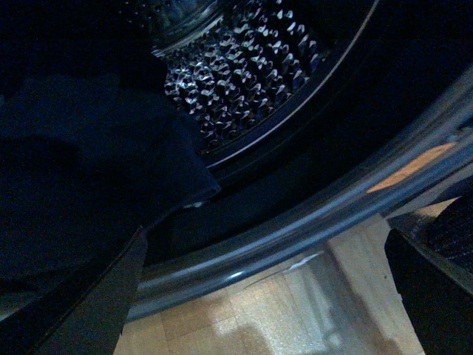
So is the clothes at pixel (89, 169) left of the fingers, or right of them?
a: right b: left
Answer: b: left
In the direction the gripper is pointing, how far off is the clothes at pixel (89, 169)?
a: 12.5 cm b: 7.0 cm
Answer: a: 12.5 cm
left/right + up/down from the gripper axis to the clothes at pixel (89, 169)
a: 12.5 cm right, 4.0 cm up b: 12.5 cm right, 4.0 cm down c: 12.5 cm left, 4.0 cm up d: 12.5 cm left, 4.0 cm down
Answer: d: 12.5 cm left, 4.0 cm down
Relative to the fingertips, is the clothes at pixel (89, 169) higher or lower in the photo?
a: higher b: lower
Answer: a: higher
